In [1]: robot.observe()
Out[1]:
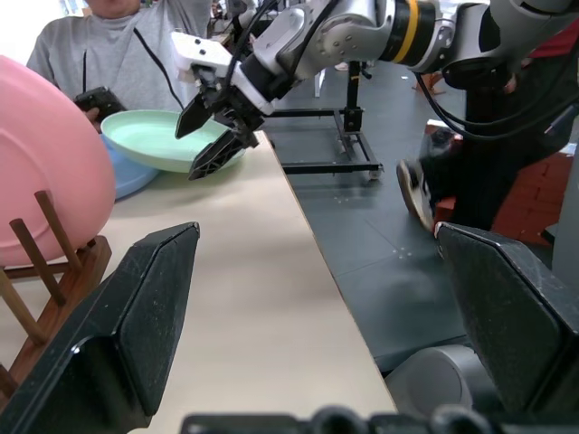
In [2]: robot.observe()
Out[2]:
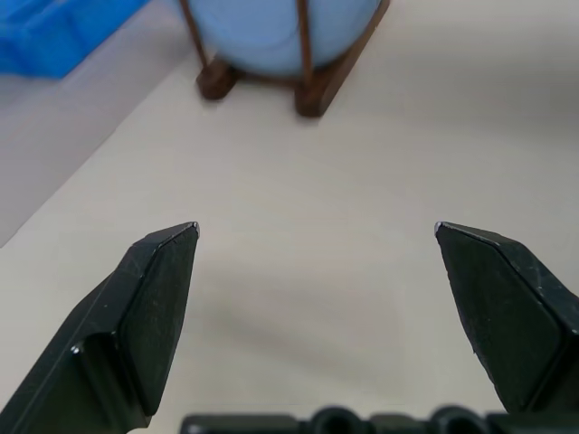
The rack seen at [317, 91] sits 26.5 centimetres from the camera.
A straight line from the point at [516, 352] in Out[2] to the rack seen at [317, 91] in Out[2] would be 23.1 centimetres long.
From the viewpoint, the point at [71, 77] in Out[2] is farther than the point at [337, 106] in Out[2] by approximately 9.6 centimetres.
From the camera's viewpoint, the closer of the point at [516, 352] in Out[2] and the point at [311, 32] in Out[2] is the point at [516, 352] in Out[2].
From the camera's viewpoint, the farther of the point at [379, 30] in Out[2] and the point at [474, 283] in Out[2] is the point at [379, 30] in Out[2].
